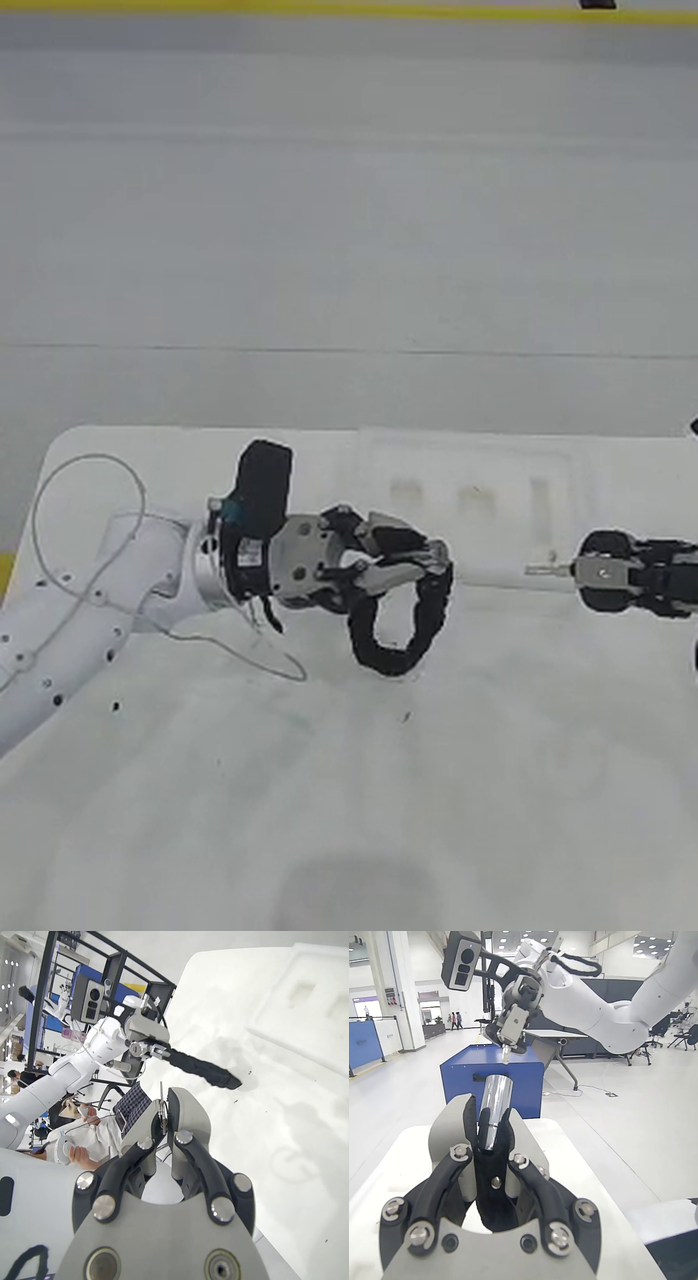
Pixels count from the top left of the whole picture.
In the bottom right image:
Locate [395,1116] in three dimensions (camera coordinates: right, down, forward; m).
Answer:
(-1.463, 0.114, 1.895)

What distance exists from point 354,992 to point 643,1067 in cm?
800.6

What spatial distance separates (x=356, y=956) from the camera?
4467 millimetres

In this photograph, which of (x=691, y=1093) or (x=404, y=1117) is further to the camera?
(x=691, y=1093)

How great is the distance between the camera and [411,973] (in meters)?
5.028

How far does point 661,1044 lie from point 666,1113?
4595 mm

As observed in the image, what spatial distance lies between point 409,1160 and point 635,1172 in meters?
1.435

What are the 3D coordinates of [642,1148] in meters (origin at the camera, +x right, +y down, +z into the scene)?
(0.953, 0.348, 1.592)

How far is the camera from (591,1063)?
4093 mm

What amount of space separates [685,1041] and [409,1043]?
8011 millimetres

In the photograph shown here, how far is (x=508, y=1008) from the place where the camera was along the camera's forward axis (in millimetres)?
245

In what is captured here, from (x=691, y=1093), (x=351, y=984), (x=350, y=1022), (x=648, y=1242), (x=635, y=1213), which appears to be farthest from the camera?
(x=351, y=984)

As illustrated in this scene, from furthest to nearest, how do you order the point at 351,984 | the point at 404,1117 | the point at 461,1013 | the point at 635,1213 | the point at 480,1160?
1. the point at 461,1013
2. the point at 351,984
3. the point at 404,1117
4. the point at 635,1213
5. the point at 480,1160

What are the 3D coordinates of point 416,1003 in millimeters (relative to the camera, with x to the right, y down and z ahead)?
(-3418, -3330, 5505)

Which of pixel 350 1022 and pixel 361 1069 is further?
pixel 361 1069

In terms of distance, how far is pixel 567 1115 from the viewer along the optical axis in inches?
80.82

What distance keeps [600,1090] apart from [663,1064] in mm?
2268

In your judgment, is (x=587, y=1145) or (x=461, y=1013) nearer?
(x=587, y=1145)

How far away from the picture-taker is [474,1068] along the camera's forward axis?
2.307 feet

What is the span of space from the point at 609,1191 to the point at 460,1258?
135.6 cm

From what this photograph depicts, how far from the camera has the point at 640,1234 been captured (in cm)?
58.9

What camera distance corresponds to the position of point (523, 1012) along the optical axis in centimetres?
22.9

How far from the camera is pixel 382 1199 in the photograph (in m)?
0.334
